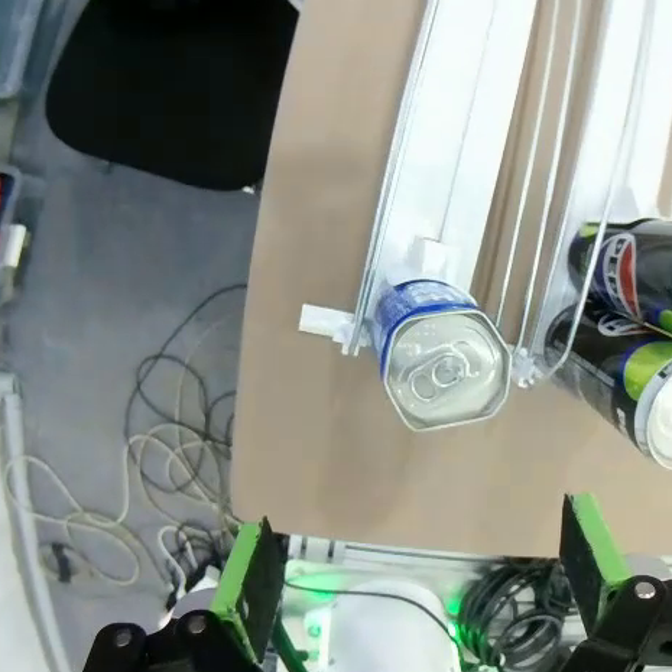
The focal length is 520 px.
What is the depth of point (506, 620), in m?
0.555
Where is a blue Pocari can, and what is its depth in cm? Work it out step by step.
Location: (444, 354)
Endpoints: (380, 365), (500, 338)
Span in the image = sqrt((500 - 380)^2 + (365 - 338)^2) = 123 px
Actual span: about 4.7 cm
Depth = focal length * actual span / span in the image = 520 * 4.7 / 123 = 19.9 cm
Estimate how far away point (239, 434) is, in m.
0.350
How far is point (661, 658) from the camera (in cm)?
8.9
